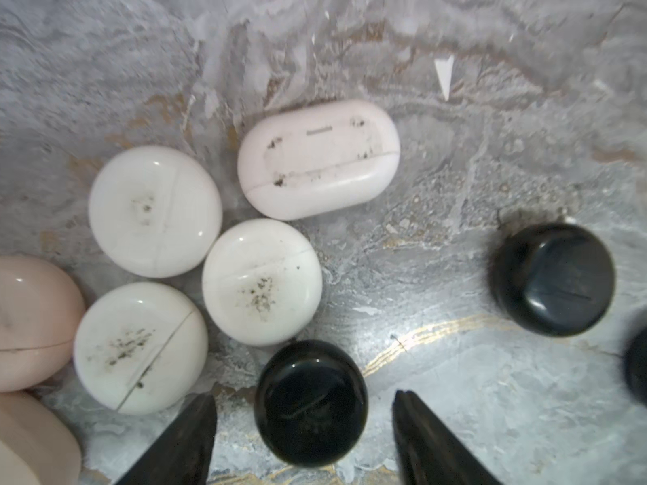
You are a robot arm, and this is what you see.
Query: Given 0.06 m, is the surface at (616, 324) nearer the camera than that? Write 1 for yes and 0 for no.
Result: 0
Query: The surface at (162, 182) closer than the surface at (602, 137)? Write 1 for yes and 0 for no.
Result: 1
Query: What is the distance between the surface at (602, 137) and the surface at (616, 324), measured point to point?
Result: roughly 0.09 m
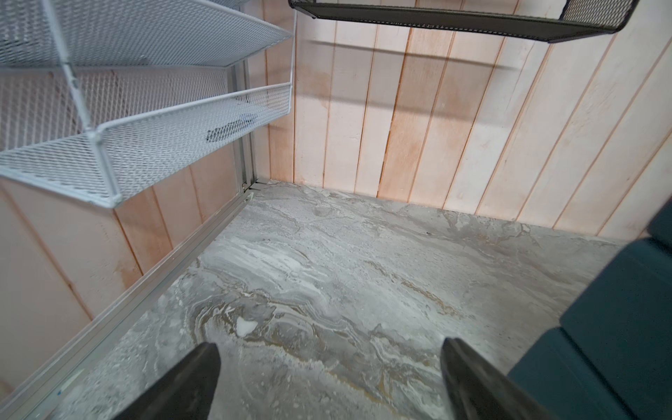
Query: Given 0.1 m, is the surface at (177, 117) nearer the camera than that? Write 1 for yes and 0 for no.
Result: 0
Query: The surface at (492, 327) closer than the surface at (373, 394)? Write 1 for yes and 0 for no.
Result: 0
Query: What is the distance between the surface at (492, 327) and the surface at (242, 245), measured point to point?
Result: roughly 0.31 m
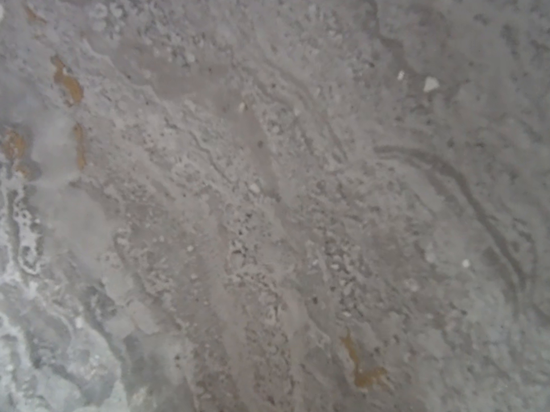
Query: Given 0.17 m, is the surface at (350, 388) nearer the camera than that? Write 1 for yes and 0 for no.
Result: 1
Query: What is the distance between the surface at (305, 390) and the surface at (152, 111), measured point to point?
Result: roughly 0.07 m
